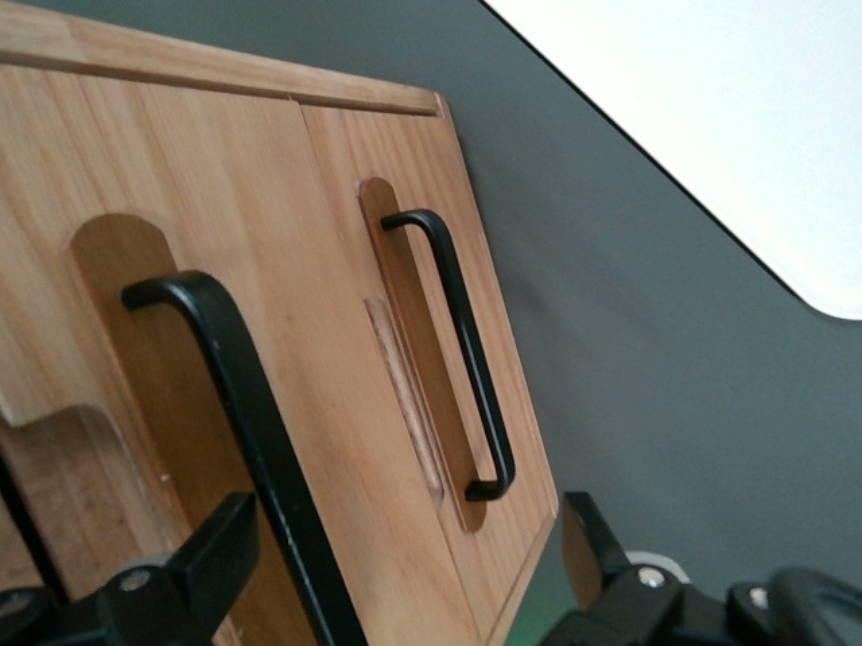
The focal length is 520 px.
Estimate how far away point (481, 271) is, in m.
0.38
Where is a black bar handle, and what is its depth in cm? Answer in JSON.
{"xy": [195, 295], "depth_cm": 13.6}
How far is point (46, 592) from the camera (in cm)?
9.4
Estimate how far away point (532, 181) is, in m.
0.37
